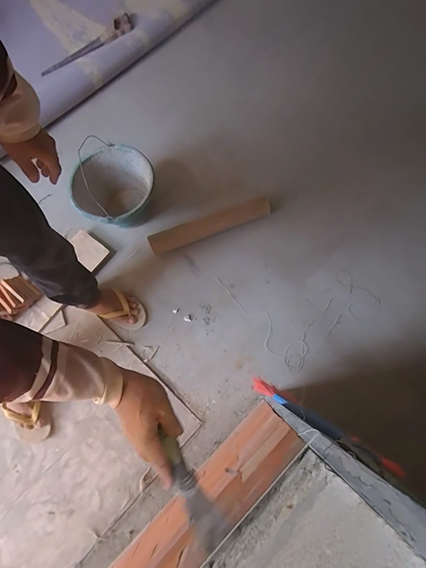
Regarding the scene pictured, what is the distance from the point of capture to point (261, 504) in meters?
0.405

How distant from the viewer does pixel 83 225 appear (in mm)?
1134

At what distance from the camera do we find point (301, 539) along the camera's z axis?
0.284 m

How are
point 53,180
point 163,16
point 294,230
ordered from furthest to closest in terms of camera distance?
point 163,16 > point 294,230 > point 53,180

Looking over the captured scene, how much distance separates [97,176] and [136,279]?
37.7 centimetres

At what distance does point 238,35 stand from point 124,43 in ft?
1.504

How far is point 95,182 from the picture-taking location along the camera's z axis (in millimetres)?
1106

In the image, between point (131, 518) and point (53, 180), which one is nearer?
point (53, 180)

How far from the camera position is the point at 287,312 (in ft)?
3.406

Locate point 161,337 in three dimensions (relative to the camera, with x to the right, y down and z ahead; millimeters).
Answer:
(-167, 175, 1024)

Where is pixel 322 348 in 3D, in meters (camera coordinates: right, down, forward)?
(0.352, 0.207, 1.001)

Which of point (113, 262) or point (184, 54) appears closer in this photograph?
point (113, 262)

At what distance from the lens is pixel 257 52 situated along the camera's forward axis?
1241 millimetres

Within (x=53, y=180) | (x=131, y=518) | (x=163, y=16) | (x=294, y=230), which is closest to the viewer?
(x=53, y=180)

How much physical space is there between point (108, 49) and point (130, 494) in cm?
164.9

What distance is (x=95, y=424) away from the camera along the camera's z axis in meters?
0.973

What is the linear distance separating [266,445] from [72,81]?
1.458 m

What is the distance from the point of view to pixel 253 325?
3.377 ft

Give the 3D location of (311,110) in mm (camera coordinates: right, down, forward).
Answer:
(364, -639, 1178)

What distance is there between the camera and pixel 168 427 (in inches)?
16.30

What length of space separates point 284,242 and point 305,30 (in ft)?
2.429

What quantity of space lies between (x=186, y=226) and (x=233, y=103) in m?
0.645

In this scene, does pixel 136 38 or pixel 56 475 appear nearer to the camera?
pixel 56 475
